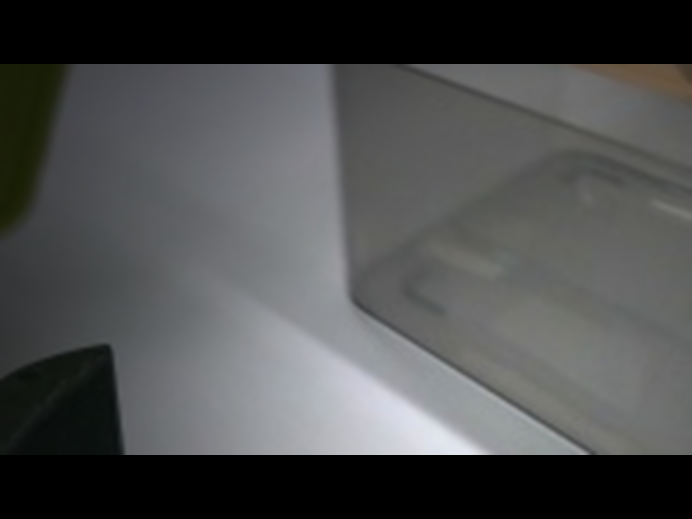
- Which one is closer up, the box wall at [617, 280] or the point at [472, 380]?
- the box wall at [617, 280]
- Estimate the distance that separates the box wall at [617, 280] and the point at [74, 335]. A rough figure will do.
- 0.19 m
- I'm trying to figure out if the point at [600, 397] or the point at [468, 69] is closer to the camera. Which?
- the point at [600, 397]
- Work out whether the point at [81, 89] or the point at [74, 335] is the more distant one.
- the point at [81, 89]
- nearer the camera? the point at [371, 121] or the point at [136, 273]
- the point at [371, 121]
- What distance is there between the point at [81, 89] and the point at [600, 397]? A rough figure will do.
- 0.35 m
